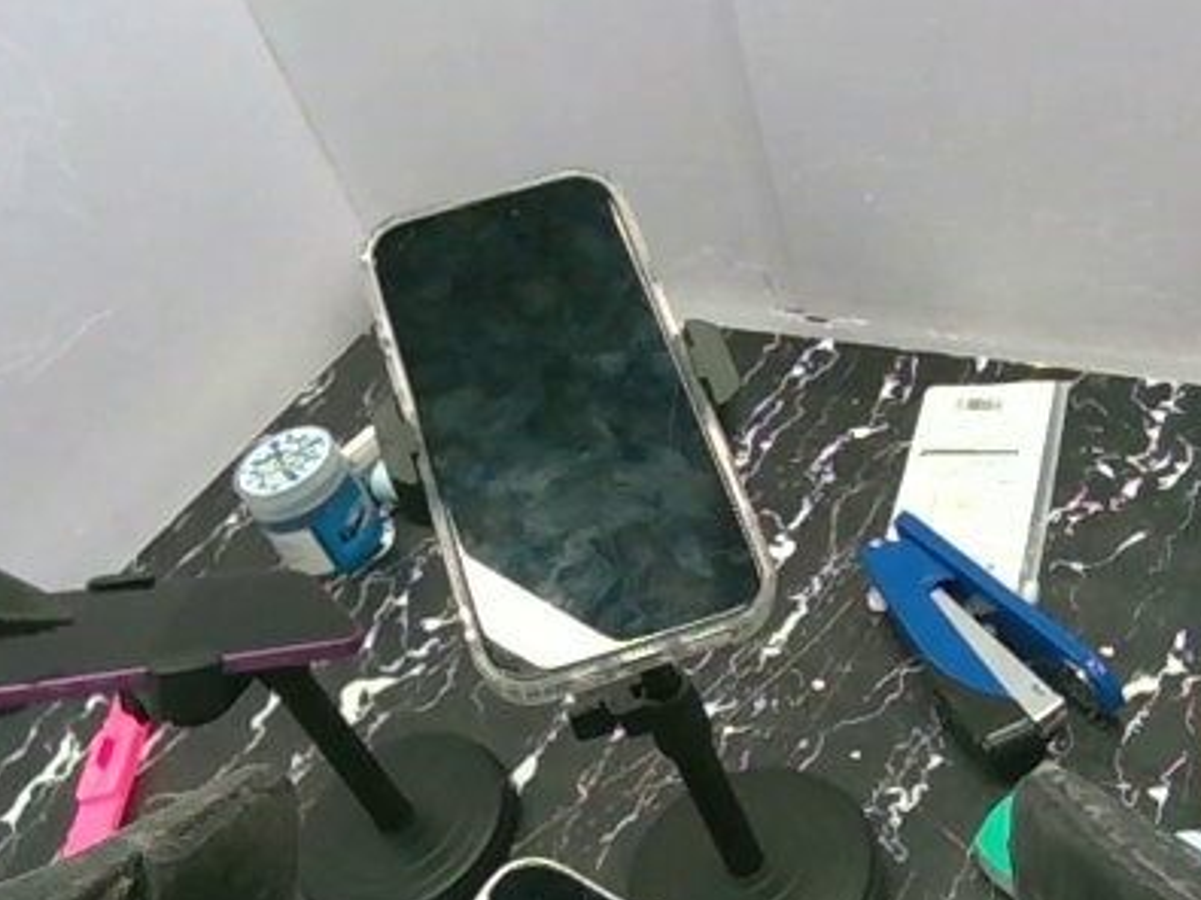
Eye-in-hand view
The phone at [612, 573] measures 0.074 m across.
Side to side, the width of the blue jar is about 0.062 m.
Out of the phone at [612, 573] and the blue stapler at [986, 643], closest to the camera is the phone.
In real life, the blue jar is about 0.091 m long.
